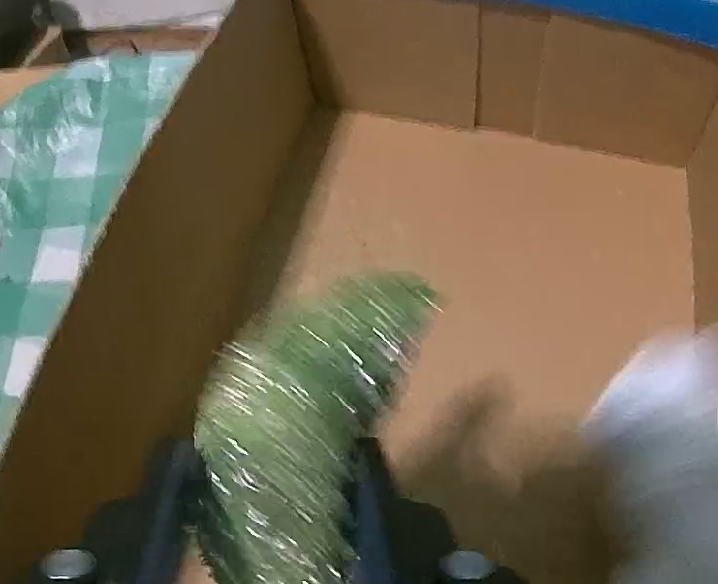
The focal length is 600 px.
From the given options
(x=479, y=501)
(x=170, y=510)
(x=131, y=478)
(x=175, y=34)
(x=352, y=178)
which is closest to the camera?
(x=170, y=510)

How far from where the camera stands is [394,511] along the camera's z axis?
9.4 cm

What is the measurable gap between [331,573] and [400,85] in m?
0.261

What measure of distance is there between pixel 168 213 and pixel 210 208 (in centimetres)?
3.3

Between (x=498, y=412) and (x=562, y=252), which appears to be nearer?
(x=498, y=412)

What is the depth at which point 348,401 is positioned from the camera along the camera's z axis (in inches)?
4.60

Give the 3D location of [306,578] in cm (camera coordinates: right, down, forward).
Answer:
(-0.8, 5.1, 9.8)

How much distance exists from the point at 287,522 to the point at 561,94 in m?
0.254

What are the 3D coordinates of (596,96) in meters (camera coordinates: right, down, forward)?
(0.122, -0.096, 0.272)

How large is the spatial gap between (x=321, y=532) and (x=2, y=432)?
0.233 metres

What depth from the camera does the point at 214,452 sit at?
106 mm

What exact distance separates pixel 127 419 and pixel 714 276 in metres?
0.254

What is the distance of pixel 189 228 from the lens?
21.7cm

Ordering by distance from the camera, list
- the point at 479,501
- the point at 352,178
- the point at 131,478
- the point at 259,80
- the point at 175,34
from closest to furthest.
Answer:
the point at 131,478 < the point at 479,501 < the point at 259,80 < the point at 352,178 < the point at 175,34

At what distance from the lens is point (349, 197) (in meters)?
0.302

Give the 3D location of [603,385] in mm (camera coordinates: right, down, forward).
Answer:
(111, 41, 249)

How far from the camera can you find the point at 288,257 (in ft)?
0.937

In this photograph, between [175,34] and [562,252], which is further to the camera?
[175,34]

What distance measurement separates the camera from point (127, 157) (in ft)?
1.087

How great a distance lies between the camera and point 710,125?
255mm

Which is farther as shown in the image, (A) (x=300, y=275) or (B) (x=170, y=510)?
(A) (x=300, y=275)

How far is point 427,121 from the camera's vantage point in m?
0.320

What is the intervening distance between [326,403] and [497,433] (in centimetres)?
15.0
